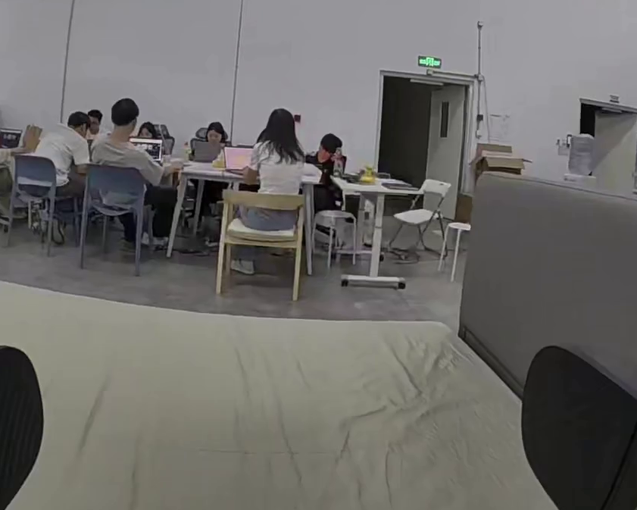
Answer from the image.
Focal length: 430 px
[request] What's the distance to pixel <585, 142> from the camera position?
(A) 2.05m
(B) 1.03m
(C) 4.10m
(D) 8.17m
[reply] (C) 4.10m
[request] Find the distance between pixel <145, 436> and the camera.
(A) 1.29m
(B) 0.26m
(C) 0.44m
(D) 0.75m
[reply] (D) 0.75m
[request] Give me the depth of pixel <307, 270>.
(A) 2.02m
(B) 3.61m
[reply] (B) 3.61m
